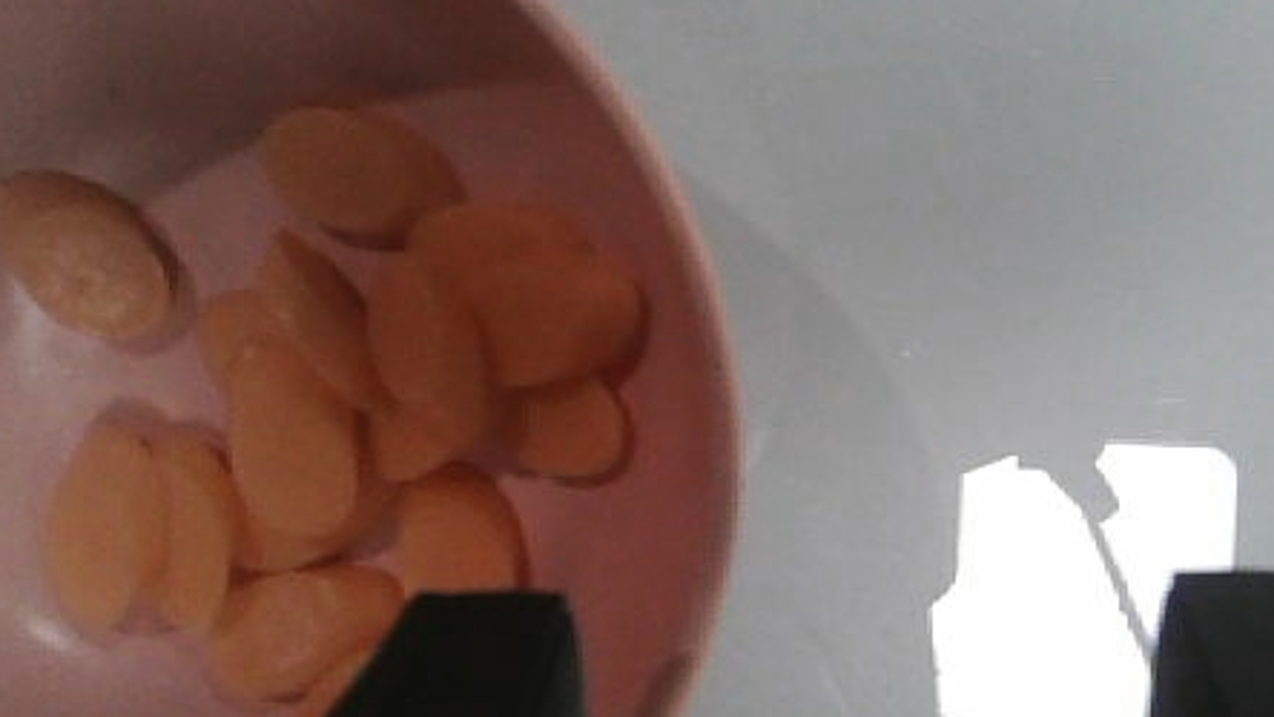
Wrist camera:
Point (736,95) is 0.0 centimetres above the tabletop.
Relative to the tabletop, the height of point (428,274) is 1.8 centimetres.
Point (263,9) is 1.9 centimetres above the tabletop.
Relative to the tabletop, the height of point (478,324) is 1.9 centimetres.
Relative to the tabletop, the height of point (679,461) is 3.2 centimetres.
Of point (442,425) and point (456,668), point (442,425) is lower.
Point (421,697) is 11.8 centimetres above the tabletop.
